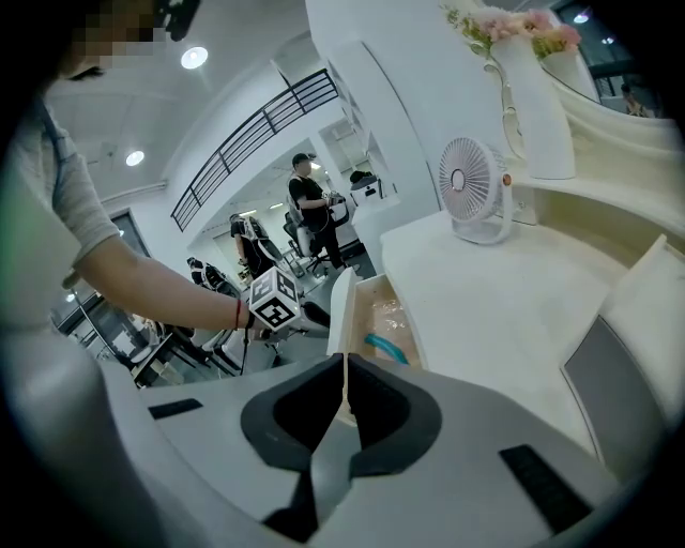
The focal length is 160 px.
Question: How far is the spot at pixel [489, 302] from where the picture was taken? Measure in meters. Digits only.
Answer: 0.151

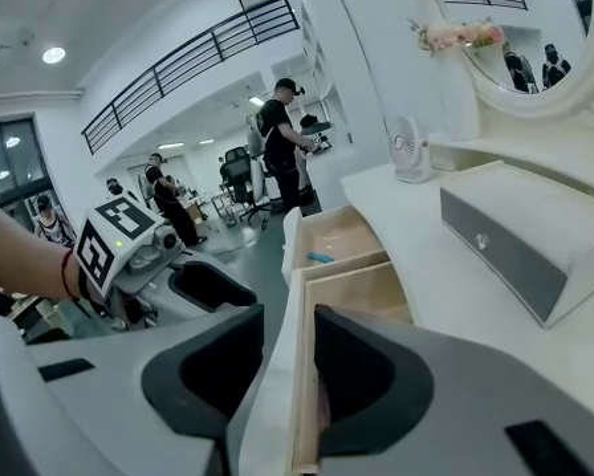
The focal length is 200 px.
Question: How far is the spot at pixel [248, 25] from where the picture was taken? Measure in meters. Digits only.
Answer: 2.305

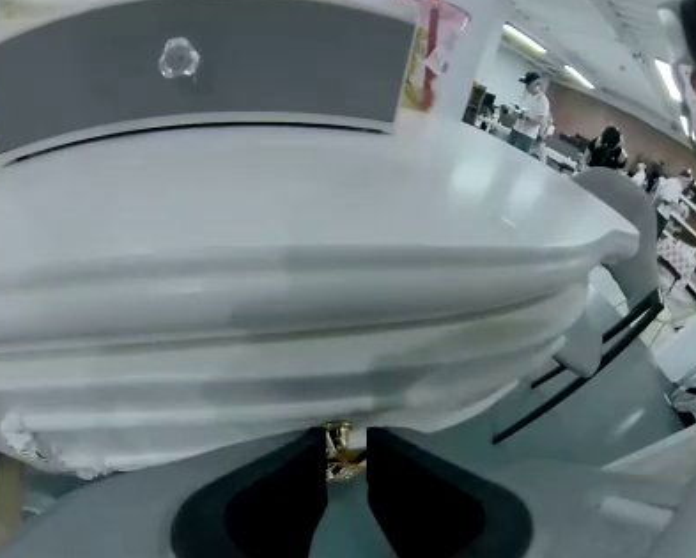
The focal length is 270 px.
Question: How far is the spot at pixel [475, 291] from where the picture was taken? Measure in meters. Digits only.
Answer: 0.084

